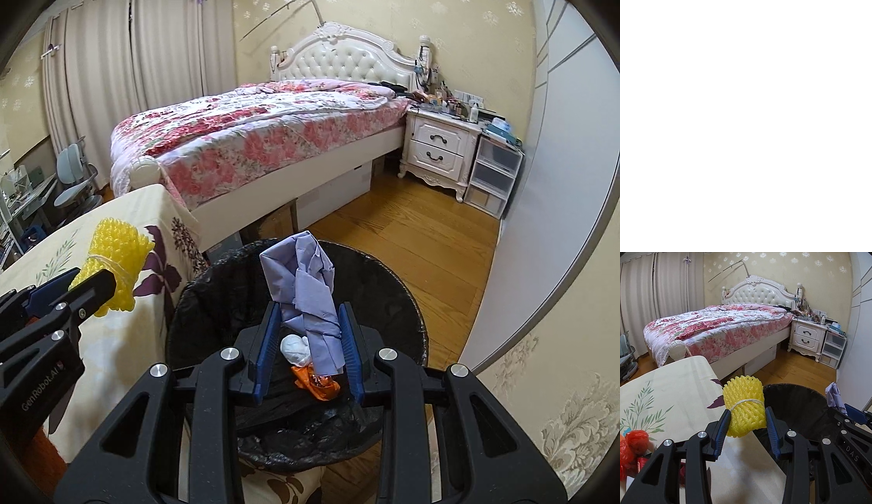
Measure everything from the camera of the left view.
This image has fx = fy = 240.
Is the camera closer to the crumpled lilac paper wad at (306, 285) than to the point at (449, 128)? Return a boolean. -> true
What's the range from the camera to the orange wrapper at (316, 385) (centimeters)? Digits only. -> 26.1
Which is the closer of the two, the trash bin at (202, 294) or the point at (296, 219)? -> trash bin at (202, 294)
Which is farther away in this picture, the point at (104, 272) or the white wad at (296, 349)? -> white wad at (296, 349)
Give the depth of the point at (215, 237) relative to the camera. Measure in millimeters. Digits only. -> 821
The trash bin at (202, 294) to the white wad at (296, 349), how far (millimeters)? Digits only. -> 138
